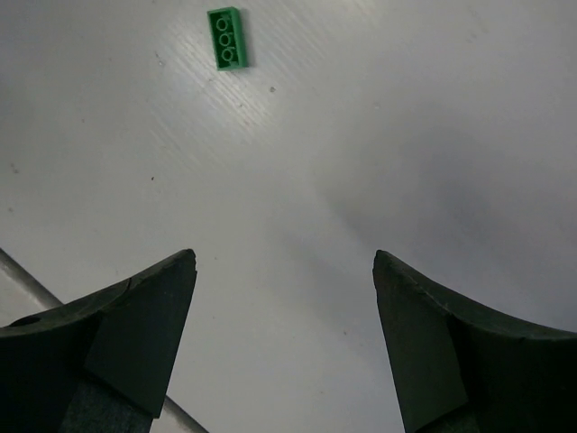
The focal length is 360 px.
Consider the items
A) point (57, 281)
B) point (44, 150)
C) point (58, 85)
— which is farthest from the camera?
point (57, 281)

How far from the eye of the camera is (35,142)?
27.3cm

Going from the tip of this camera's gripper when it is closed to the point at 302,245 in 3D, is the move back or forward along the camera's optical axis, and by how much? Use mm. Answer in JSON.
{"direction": "forward", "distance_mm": 105}

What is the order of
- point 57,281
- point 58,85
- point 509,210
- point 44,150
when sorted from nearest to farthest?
point 509,210 < point 58,85 < point 44,150 < point 57,281

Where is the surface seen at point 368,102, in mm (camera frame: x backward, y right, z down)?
(-211, 43, -67)

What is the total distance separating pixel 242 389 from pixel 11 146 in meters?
0.282

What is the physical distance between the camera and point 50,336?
64 mm

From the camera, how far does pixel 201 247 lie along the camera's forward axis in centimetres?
27.4

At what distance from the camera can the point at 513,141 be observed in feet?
0.661

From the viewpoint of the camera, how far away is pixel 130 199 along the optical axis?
0.273 m

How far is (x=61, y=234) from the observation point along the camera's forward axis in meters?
0.302

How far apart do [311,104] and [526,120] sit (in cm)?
12.2

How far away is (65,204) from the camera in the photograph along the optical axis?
289 mm

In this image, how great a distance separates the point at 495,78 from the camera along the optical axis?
0.193m

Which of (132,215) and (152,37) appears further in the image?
(132,215)

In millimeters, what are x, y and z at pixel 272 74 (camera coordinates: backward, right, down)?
(-217, -14, -86)

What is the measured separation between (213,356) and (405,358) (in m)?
0.249

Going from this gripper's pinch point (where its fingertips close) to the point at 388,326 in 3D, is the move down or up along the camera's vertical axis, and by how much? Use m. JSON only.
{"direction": "down", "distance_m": 0.021}

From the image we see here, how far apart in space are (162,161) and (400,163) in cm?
16.5

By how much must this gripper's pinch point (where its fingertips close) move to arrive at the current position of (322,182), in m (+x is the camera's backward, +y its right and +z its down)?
(-0.086, 0.023, -0.040)

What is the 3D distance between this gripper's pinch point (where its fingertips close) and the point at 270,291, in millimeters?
134

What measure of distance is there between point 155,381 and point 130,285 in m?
0.032

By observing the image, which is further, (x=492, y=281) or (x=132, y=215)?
(x=132, y=215)

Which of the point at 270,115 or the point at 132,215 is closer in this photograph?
the point at 270,115

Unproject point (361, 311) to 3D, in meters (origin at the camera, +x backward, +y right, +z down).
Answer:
(-0.264, 0.049, 0.072)

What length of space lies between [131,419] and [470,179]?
20.7cm

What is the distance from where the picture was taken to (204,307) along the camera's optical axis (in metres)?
0.295
